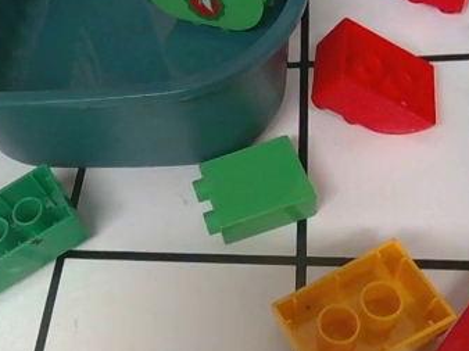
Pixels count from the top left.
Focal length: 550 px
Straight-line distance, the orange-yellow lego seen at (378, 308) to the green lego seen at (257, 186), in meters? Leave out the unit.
0.063

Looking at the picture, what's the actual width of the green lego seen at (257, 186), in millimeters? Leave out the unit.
37

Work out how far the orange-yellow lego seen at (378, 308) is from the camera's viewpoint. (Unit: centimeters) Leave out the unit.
18.4

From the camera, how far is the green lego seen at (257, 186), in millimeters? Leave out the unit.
212

